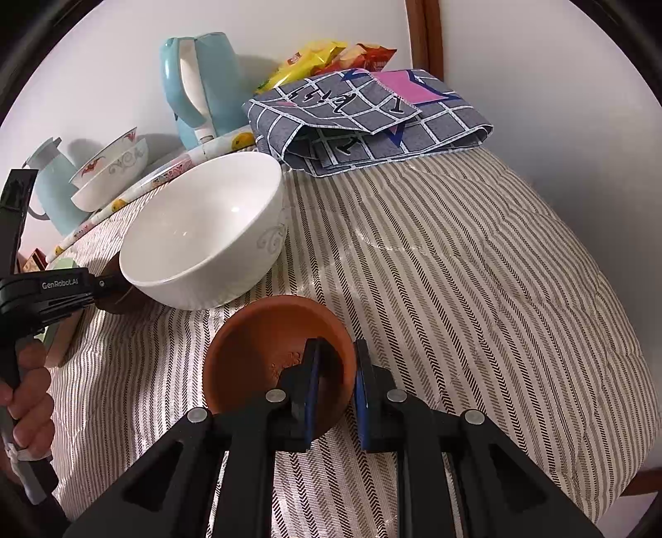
Find the distance between the terracotta bowl at x=265, y=339 and the camera. Answer in a sentence.
Along the camera's viewing axis, the terracotta bowl at x=265, y=339 is 5.0 inches out.

Camera-to-point at x=164, y=201 range? Answer in a sentence.
The z-distance from the camera to the point at x=164, y=201 is 6.3 inches.

How far off is the point at x=492, y=290 from whoever took this picture? Answer in a sentence.
Looking through the camera, the point at x=492, y=290 is about 5.5 inches away.

Does the point at x=387, y=397 lie beyond 1 inch of the camera?
Yes.

depth check: the point at x=461, y=288 beyond the point at x=185, y=130?
No.

